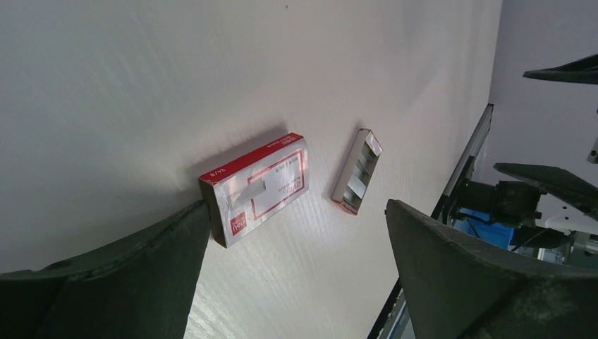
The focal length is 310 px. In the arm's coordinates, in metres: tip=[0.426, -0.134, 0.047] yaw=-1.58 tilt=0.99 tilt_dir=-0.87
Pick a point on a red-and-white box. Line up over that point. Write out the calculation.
Red-and-white box: at (257, 187)
Spot straight below the gripper: (258, 193)
Offset right in the picture: about -0.001 m
Offset up in the picture: about 0.004 m
Picture right, in the arm's axes = (cos(yaw), sin(yaw)) = (cos(-1.58), sin(-1.58)) = (-0.009, -1.000)
Picture up, in the arm's axes = (-sin(yaw), cos(yaw)) = (1.000, -0.009)
Move = offset right * picture right + offset up * picture up = -0.001 * (-0.009, -1.000) + 0.004 * (1.000, -0.009) = (0.004, 0.001) m
New position = tip + move = (0.426, -0.134) + (0.004, 0.001) = (0.430, -0.133) m
Length of the move = sqrt(0.004^2 + 0.001^2) = 0.004 m
Lined up already (within 0.02 m)? 0.004 < 0.02, so yes
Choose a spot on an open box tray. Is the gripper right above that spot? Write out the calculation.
Open box tray: at (357, 171)
Spot straight below the gripper: (258, 193)
Offset right in the picture: about 0.116 m
Offset up in the picture: about -0.017 m, after correcting for the viewing angle (in raw pixels, the point is above the landing spot)
Picture right, in the arm's axes = (cos(yaw), sin(yaw)) = (cos(-1.58), sin(-1.58)) = (-0.009, -1.000)
Picture up, in the arm's axes = (-sin(yaw), cos(yaw)) = (1.000, -0.009)
Move = offset right * picture right + offset up * picture up = 0.116 * (-0.009, -1.000) + (-0.017) * (1.000, -0.009) = (-0.018, -0.116) m
New position = tip + move = (0.426, -0.134) + (-0.018, -0.116) = (0.408, -0.250) m
Length of the move = sqrt((-0.018)^2 + (-0.116)^2) = 0.117 m
Lined up (within 0.02 m)? 0.117 >= 0.02, so no
